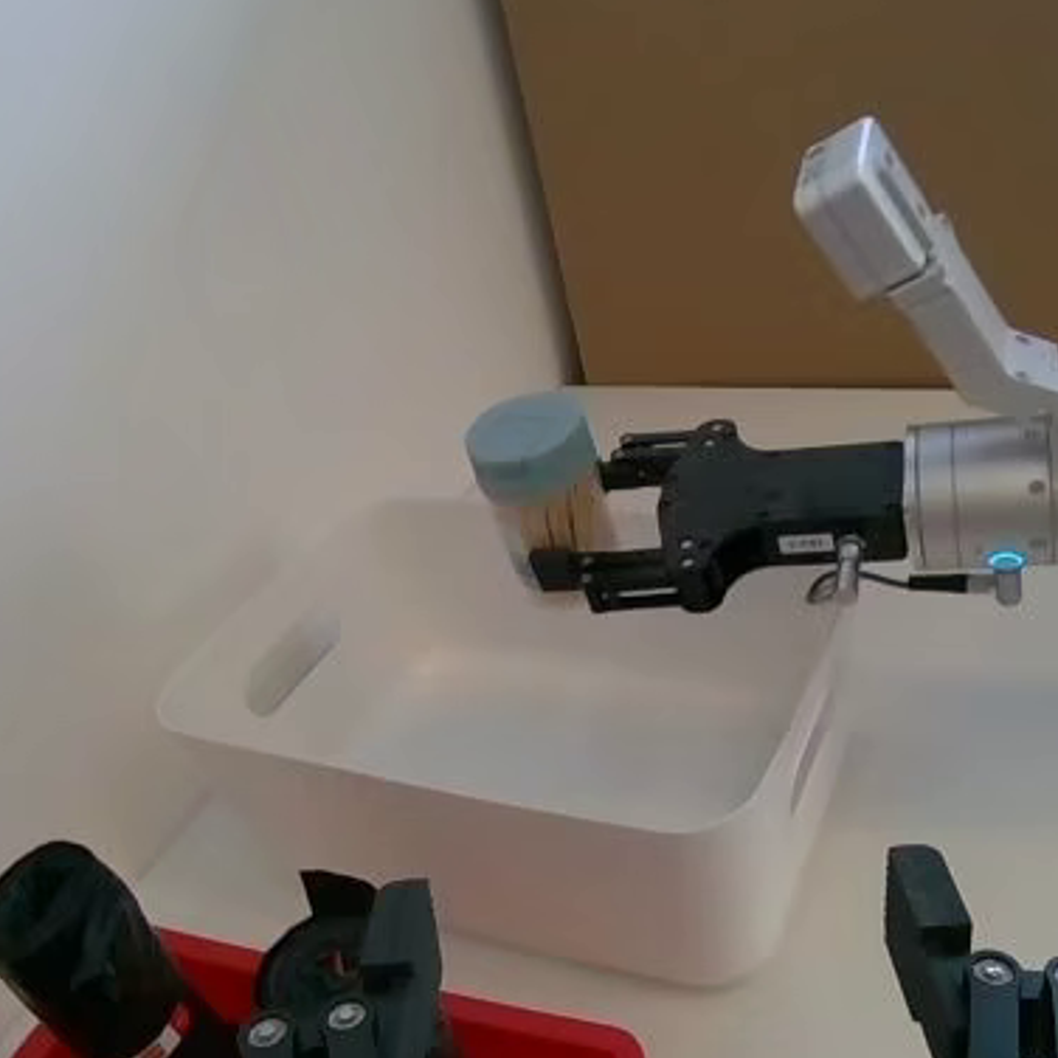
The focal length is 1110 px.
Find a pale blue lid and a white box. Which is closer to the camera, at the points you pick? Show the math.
Pale blue lid: pixel (533, 445), depth ≈ 43.9 cm
White box: pixel (600, 783), depth ≈ 58.4 cm
Depths: 43.9 < 58.4
Answer: pale blue lid
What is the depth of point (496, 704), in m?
0.647
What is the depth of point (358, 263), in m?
0.738
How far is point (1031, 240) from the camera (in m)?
0.764
